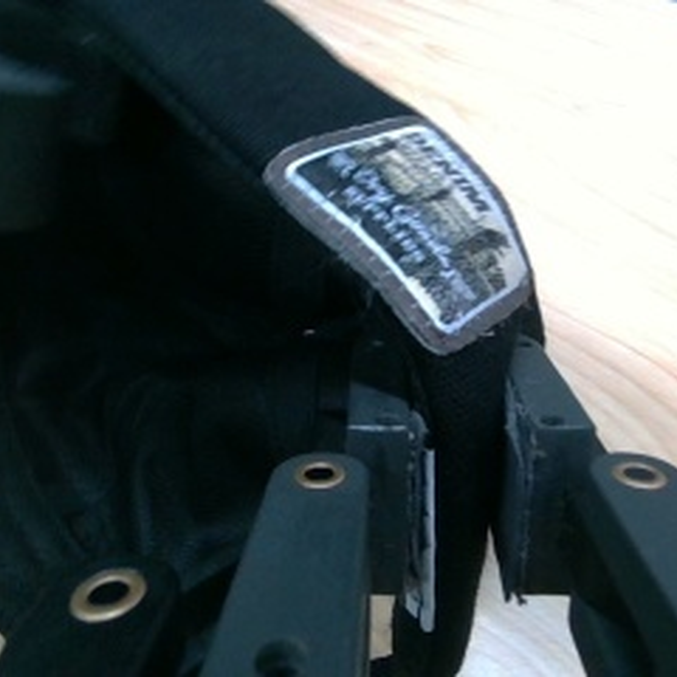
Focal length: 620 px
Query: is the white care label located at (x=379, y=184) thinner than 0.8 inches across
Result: No
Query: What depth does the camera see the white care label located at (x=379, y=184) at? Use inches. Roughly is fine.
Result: 3 inches
